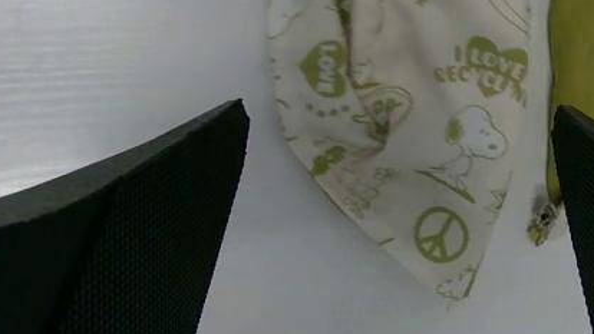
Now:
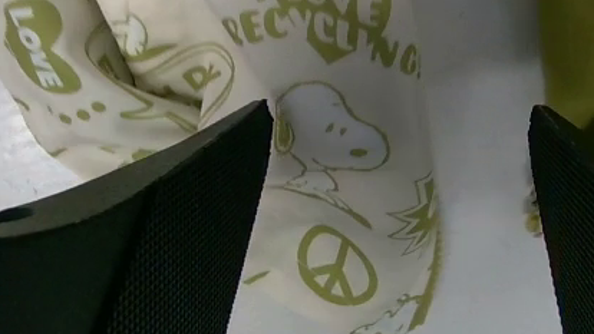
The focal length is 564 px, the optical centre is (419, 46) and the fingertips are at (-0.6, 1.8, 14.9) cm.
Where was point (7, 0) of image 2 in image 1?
[322, 40]
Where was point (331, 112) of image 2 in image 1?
[482, 123]
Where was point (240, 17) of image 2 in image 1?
[446, 68]
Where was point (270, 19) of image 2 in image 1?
[460, 71]
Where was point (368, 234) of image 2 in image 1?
[470, 208]
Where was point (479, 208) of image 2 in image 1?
[507, 222]
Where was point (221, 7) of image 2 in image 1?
[435, 62]
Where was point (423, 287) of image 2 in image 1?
[477, 264]
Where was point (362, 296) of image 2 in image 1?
[454, 255]
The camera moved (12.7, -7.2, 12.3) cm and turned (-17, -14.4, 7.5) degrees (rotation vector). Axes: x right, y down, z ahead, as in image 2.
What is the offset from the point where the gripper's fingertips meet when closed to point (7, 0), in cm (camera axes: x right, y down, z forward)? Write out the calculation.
In image 1: (322, 40)
Lens distortion: small
Corrected for the turn = (322, 40) rotated by (17, 14.4, -7.5) degrees = (453, -128)
Shift in x = 453 - 7 = 446 px
Pixels from centre = 453 - 419 = 34 px
Depth = (focal length * move right - pixels from centre * move ahead) / shift = (564 * 12.7 - 34 * 12.3) / 446 = (7162.8 - 418.2) / 446 = 6744.6 / 446 = 15.1 cm
Right of the camera: about -11.2 cm
Down from the camera: about -1.3 cm
Offset = (right, down, depth) - fingertips = (-11.2, -1.3, 15.1) - (-0.6, 1.8, 14.9) = (-10.6, -3.1, 0.2) cm
Would closing now pinch that exact spot? no
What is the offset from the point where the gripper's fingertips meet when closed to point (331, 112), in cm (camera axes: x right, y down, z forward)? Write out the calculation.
In image 1: (482, 123)
Lens distortion: small
Corrected for the turn = (482, 123) rotated by (17, 14.4, -7.5) degrees = (633, -66)
Shift in x = 633 - 331 = 302 px
Pixels from centre = 633 - 419 = 214 px
Depth = (focal length * move right - pixels from centre * move ahead) / shift = (564 * 12.7 - 214 * 12.3) / 302 = (7162.8 - 2632.2) / 302 = 4530.6 / 302 = 15.0 cm
Right of the camera = (x - centre x) * depth / focal length = (331 - 419) * 15.0 / 564 = -2.3 cm
Down from the camera = (y - centre y) * depth / focal length = (112 - 46) * 15.0 / 564 = 1.8 cm
Offset = (right, down, depth) - fingertips = (-2.3, 1.8, 15.0) - (-0.6, 1.8, 14.9) = (-1.7, 0.0, 0.1) cm
Would closing now pinch that exact spot? yes
